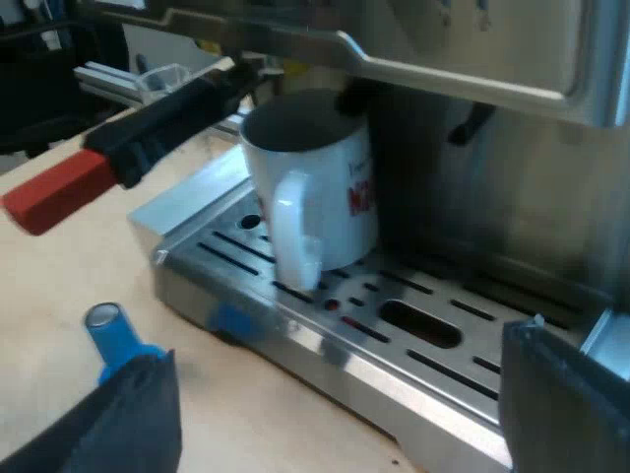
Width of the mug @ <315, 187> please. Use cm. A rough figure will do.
Around 7 cm
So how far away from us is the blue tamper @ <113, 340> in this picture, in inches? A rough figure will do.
Around 15 in
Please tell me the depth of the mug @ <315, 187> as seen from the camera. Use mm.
Around 360 mm
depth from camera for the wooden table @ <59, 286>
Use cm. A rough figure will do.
Around 53 cm
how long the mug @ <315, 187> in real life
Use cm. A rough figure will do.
Around 12 cm
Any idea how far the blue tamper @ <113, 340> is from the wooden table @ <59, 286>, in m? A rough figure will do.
Around 0.17 m
